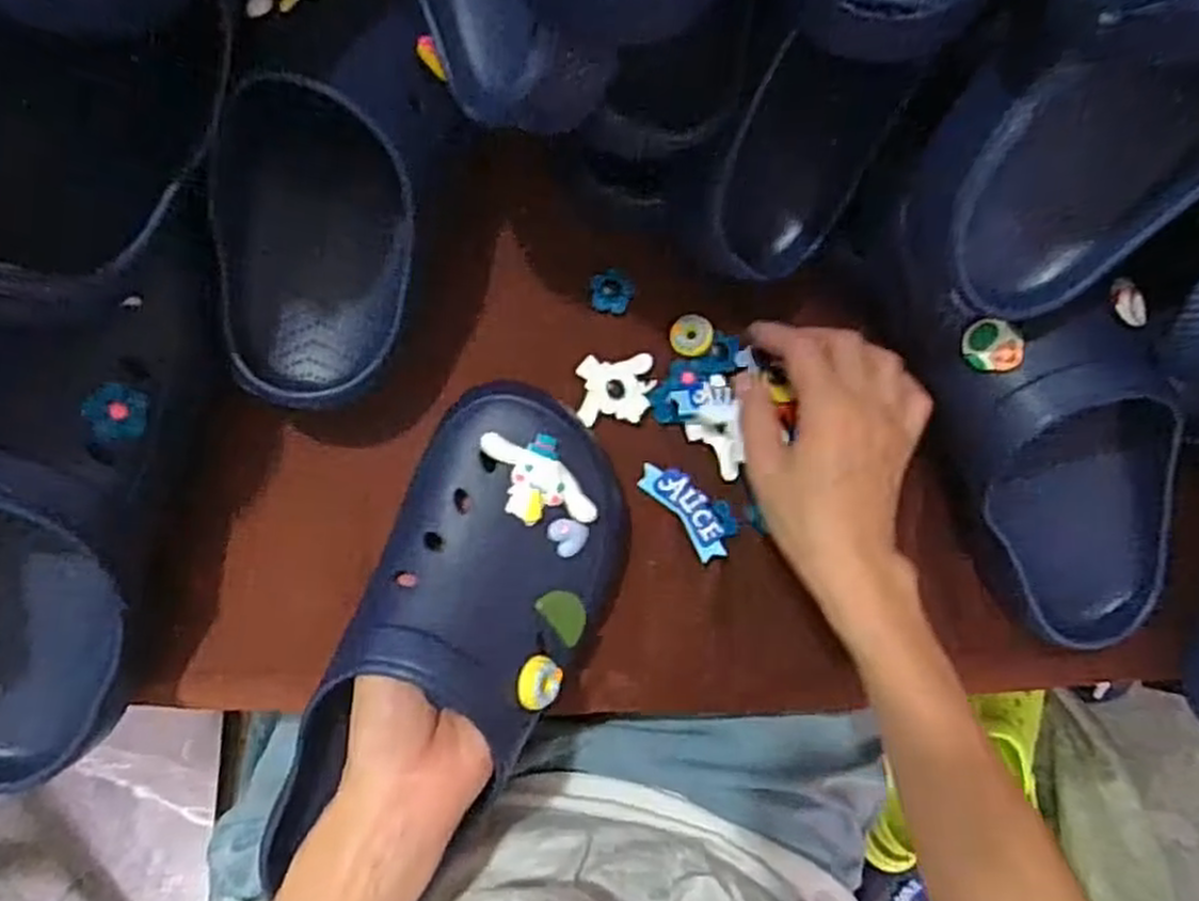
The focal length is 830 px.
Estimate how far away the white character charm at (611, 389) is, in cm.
46.0
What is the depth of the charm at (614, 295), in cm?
46.6
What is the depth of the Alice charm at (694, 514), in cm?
45.5
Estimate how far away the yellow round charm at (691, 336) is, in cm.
47.1
